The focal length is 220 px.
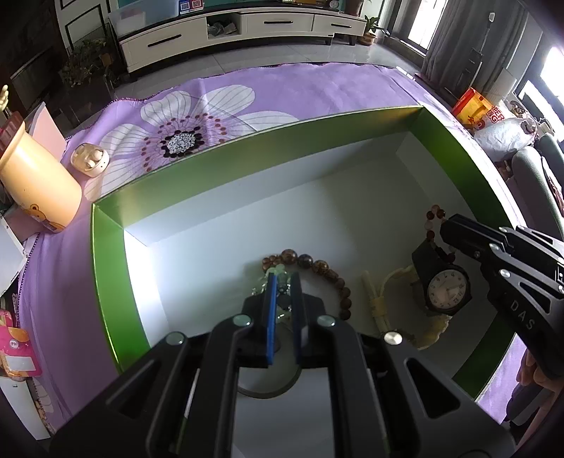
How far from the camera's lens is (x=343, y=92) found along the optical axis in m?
0.273

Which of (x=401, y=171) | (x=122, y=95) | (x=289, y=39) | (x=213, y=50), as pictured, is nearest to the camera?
(x=401, y=171)

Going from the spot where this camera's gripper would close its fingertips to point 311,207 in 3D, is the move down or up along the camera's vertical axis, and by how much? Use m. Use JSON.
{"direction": "up", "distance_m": 0.048}

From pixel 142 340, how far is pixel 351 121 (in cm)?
19.2

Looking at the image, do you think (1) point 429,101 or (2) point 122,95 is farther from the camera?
(2) point 122,95

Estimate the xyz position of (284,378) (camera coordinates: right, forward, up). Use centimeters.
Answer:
(0.2, 12.0, -10.6)

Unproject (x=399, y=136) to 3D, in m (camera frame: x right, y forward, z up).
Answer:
(0.121, 0.185, 0.090)

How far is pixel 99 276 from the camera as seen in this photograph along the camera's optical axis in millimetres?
74

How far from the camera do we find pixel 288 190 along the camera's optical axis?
183mm

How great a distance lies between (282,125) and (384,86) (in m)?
0.330

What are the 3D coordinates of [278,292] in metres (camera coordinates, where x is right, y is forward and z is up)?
(-0.002, 0.133, -0.044)

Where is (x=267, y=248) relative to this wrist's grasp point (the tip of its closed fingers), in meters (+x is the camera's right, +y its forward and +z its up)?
(-0.011, 0.030, 0.016)

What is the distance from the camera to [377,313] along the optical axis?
129 mm

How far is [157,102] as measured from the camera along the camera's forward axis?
239 mm

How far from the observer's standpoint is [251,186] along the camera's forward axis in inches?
6.07

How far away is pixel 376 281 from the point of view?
155mm

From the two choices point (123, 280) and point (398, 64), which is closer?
point (123, 280)

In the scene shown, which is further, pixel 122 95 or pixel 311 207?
pixel 122 95

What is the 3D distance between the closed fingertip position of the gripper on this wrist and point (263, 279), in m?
0.021

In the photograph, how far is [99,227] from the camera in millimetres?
87

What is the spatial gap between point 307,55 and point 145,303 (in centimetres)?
177.3

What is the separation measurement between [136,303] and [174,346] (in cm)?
6.1

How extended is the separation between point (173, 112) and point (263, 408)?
0.323 meters

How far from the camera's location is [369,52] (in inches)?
59.89

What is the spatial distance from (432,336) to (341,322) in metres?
0.101

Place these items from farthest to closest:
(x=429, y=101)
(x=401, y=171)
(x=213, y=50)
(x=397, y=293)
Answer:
(x=213, y=50) → (x=429, y=101) → (x=401, y=171) → (x=397, y=293)

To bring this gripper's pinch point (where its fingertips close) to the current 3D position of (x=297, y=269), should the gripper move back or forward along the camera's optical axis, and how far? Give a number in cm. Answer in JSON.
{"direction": "forward", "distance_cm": 2.4}
